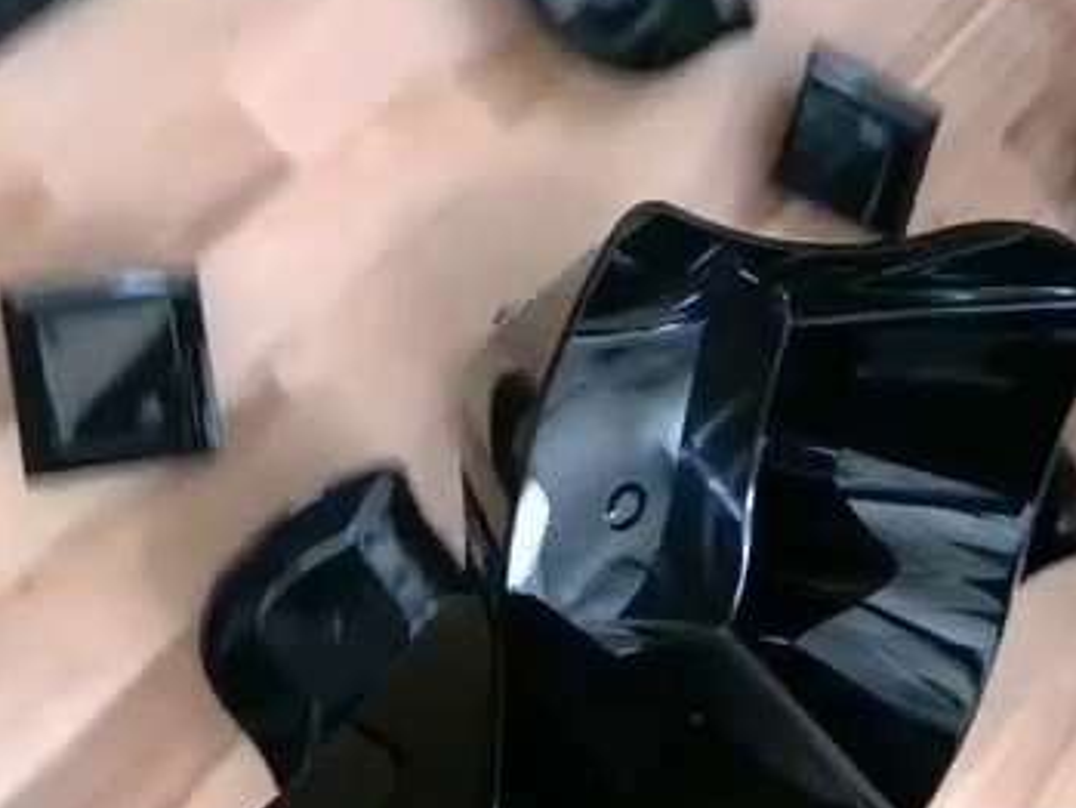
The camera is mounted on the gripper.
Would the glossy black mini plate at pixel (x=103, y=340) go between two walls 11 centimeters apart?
Yes.
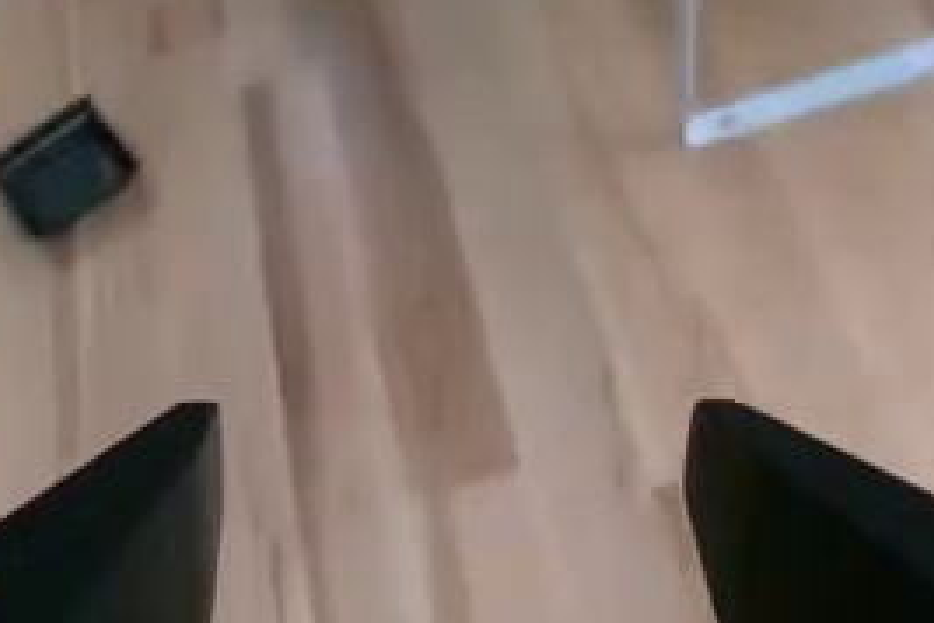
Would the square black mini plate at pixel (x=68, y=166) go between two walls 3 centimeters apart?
No.
